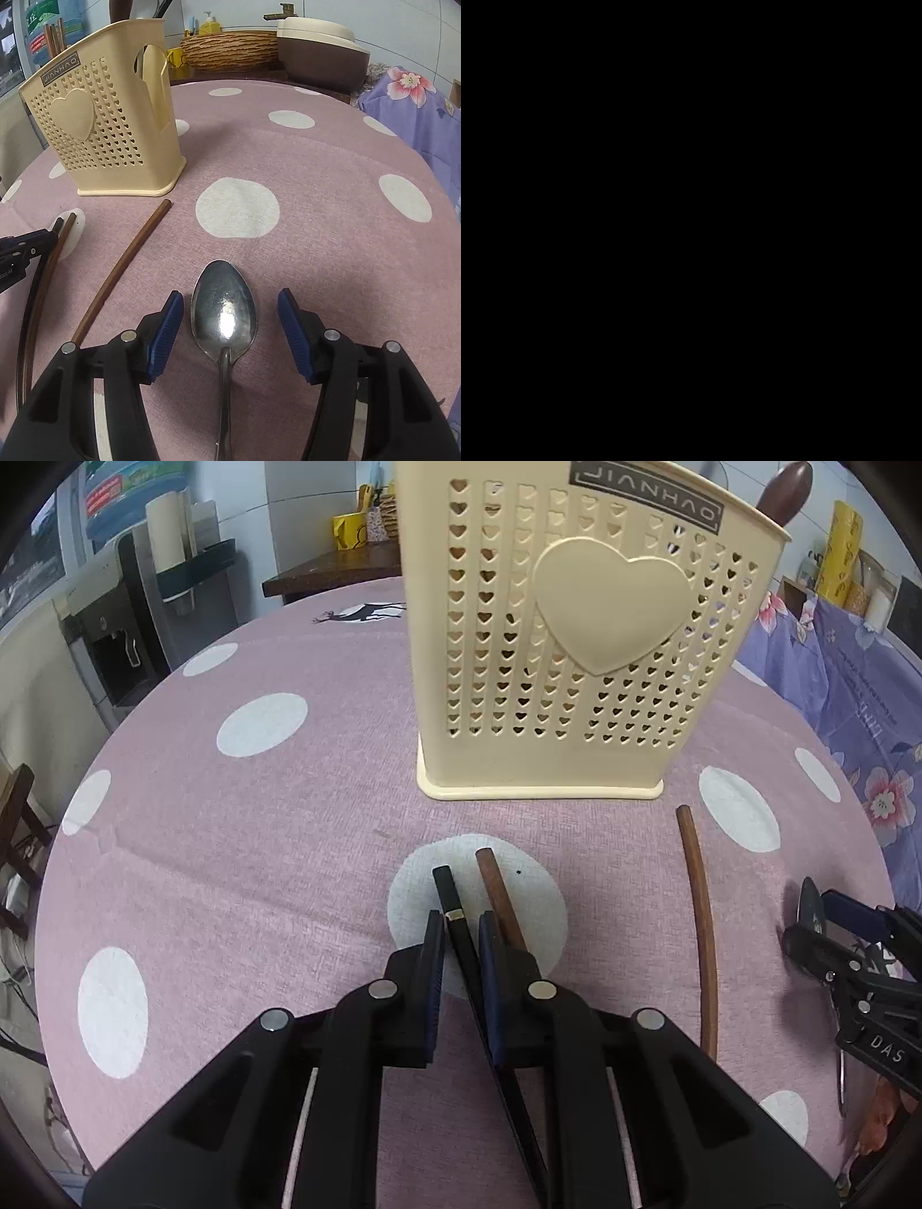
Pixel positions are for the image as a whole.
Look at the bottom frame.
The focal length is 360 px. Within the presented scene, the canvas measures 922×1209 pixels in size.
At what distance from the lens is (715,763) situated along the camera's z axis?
0.635 ft

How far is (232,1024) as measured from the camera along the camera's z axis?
10.0cm

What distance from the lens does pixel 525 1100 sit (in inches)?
3.59

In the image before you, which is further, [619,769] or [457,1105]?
[619,769]

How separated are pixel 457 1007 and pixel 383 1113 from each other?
0.155 ft

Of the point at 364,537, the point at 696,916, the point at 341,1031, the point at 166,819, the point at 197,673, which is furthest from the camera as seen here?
the point at 364,537

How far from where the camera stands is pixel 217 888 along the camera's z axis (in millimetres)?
133

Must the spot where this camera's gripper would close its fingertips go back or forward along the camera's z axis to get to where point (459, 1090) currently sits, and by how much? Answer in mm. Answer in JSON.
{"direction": "back", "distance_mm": 36}

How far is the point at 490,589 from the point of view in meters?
0.09

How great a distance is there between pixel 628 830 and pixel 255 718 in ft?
0.79

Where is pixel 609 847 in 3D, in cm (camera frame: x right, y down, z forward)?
(6.9, 0.6, 15.2)

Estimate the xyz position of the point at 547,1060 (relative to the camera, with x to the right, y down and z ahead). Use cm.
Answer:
(1.8, 4.7, 6.1)

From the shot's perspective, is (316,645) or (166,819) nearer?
(166,819)

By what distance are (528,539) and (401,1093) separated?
17.4 cm

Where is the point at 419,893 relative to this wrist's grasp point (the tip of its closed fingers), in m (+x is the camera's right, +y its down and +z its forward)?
(-0.016, -0.011, 0.007)

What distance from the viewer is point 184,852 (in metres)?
0.14

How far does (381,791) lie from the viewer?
0.17 metres

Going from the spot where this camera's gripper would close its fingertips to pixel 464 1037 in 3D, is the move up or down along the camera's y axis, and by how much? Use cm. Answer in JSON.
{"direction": "down", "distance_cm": 3.5}

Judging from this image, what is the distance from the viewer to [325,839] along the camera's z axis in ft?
0.49

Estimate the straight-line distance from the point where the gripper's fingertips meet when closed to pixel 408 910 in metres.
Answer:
0.02

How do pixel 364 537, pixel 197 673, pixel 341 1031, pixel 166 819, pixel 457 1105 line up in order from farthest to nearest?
pixel 364 537 > pixel 197 673 > pixel 166 819 > pixel 457 1105 > pixel 341 1031

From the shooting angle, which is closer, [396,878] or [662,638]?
[662,638]

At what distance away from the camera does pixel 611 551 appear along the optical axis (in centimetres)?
7.1

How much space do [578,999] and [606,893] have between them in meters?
0.08

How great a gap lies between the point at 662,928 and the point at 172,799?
271 millimetres

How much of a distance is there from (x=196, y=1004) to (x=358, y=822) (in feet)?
0.37

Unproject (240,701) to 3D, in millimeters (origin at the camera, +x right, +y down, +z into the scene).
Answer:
(-169, -102, 220)
